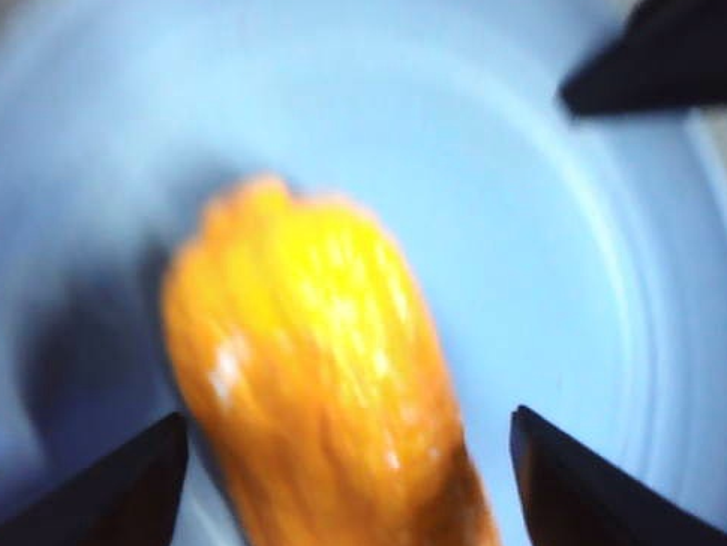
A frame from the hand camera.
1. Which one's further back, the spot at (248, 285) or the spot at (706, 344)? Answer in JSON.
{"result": "spot at (706, 344)"}
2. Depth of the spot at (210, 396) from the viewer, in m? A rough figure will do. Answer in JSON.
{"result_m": 0.12}
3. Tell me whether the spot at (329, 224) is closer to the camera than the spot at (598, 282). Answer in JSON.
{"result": true}
